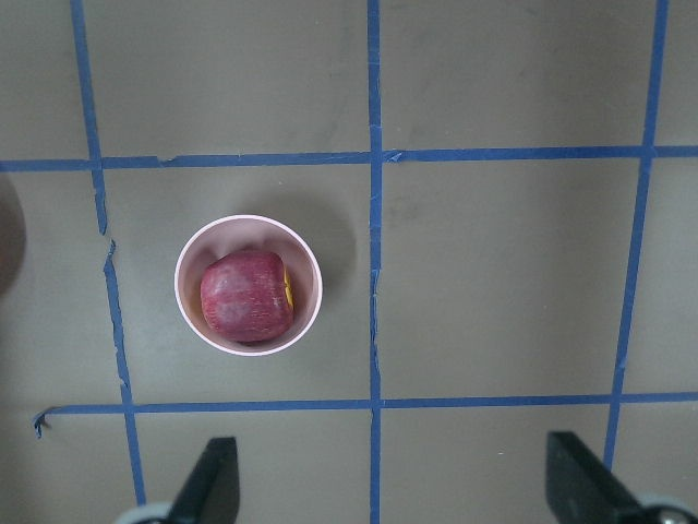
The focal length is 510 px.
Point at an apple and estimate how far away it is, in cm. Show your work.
Location: (245, 288)
Endpoints: (240, 252), (251, 340)
Apparent size = √((251 − 240)² + (340 − 252)²) = 89 px
Actual size ≈ 7.2 cm
Distance = focal length × actual size ÷ apparent size = 510 × 7.2 ÷ 89 = 41.3 cm
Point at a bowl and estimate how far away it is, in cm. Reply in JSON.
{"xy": [233, 234], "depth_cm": 44.6}
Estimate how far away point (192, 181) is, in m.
0.44
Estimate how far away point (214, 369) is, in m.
0.49
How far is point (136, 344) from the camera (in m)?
0.48
